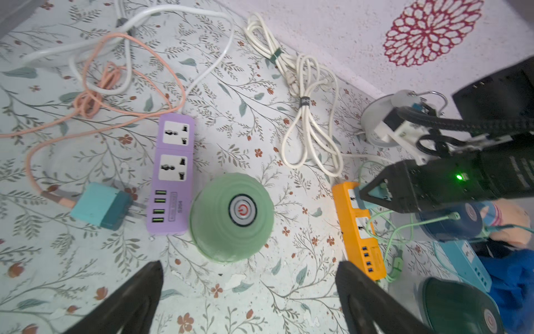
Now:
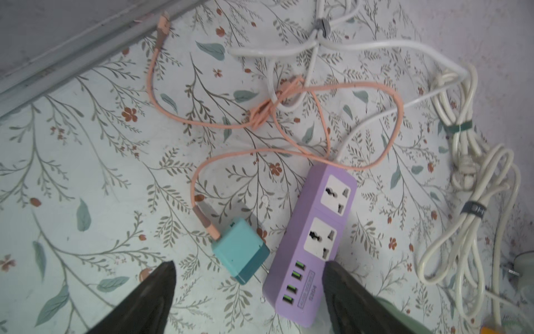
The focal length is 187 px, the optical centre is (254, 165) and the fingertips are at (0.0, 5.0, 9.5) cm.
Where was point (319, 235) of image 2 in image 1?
[171, 166]
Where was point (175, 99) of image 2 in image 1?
out of view
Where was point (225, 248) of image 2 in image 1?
[80, 208]
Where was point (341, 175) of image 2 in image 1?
[175, 117]
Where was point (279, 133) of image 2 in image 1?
[118, 112]
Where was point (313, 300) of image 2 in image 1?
[182, 211]
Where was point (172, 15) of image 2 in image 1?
out of view
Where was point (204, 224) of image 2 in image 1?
[56, 201]
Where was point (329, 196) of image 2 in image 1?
[170, 136]
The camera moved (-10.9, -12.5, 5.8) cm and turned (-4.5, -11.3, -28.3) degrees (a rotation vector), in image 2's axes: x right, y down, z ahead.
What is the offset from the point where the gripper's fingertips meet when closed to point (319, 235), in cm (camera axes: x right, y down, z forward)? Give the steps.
Same point in image 1: (171, 166)
Lens distortion: small
With the camera's turn undone = (171, 166) rotated by (4.5, 11.3, 28.3) degrees = (222, 123)
Parallax in y = 123 - 235 = -112 px
Pixels from centre = 123 - 165 = -42 px
Depth = (focal length · move down - pixels from centre · move ahead) / parallax = (187 · (-12.5) - (-42) · 5.8) / (-112) = (-2337.5 - (-243.6)) / (-112) = -2093.9 / (-112) = 18.7 cm
Right of the camera ≈ 6.6 cm
Down from the camera ≈ 6.7 cm
Offset = (right, down, depth) - fingertips = (6.6, 6.7, 18.7) - (0.0, 5.0, 9.5) = (6.6, 1.7, 9.2) cm
If I closed now, would that point be between the fingertips? no
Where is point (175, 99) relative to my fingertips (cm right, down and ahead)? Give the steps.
Same point in image 1: out of view, so can't triangulate
Estimated depth ≈ 19.6 cm
Right of the camera ≈ -8.2 cm
Down from the camera ≈ -6.4 cm
Offset = (right, down, depth) - fingertips = (-8.2, -6.4, 19.6) - (0.0, 5.0, 9.5) = (-8.2, -11.4, 10.1) cm
If I closed now, would that point be between the fingertips? no
